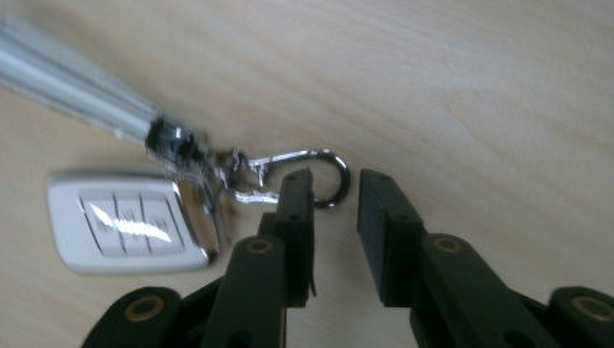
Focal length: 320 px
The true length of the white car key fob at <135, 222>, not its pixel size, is 6.1cm.
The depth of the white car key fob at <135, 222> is 11.4cm.
